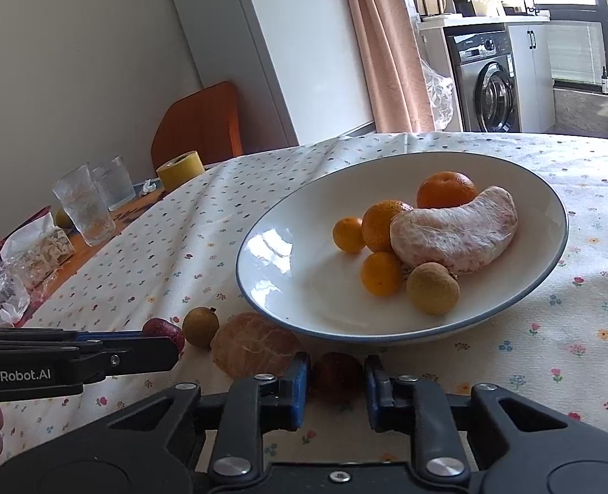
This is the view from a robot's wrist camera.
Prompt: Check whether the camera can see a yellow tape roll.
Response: yes

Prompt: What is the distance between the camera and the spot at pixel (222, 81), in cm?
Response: Estimated at 121 cm.

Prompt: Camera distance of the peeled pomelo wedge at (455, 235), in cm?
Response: 19 cm.

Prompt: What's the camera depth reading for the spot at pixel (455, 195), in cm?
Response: That's 22 cm.

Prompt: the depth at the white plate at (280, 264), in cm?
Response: Roughly 25 cm from the viewpoint.

